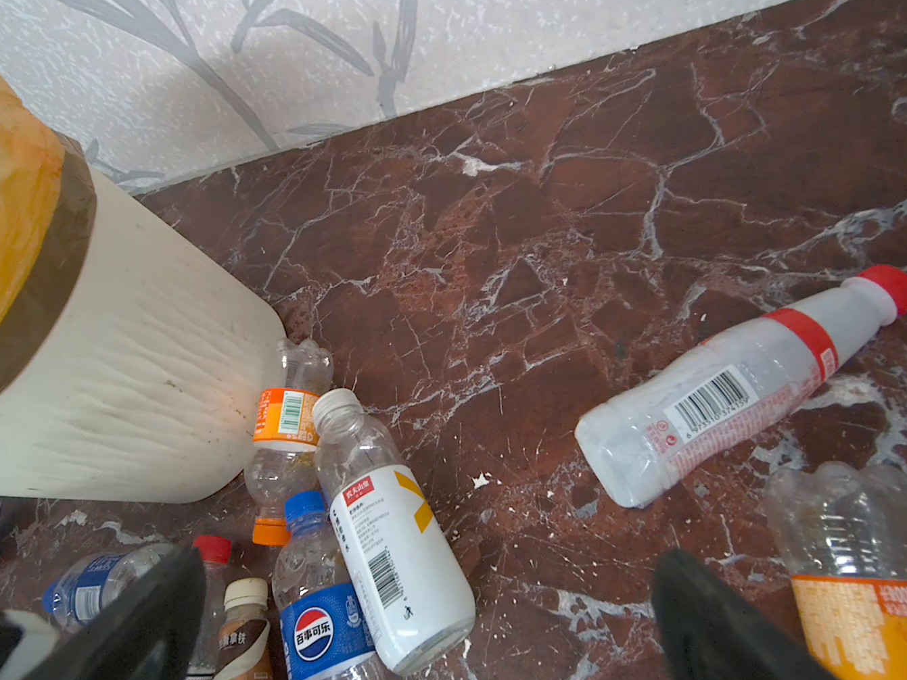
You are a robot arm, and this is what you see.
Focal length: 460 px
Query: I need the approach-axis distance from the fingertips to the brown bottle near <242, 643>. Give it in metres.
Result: 0.137 m
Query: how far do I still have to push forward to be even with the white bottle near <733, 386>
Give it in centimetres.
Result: 14.6 cm
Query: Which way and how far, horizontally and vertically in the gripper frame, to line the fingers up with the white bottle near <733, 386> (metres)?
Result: Right 0.170 m, down 0.062 m
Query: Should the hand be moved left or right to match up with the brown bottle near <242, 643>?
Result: Left
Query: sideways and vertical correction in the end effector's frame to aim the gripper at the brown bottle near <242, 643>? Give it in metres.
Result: Left 0.137 m, down 0.275 m
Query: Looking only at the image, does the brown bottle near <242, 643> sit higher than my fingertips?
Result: No
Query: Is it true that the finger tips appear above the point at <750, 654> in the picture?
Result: Yes
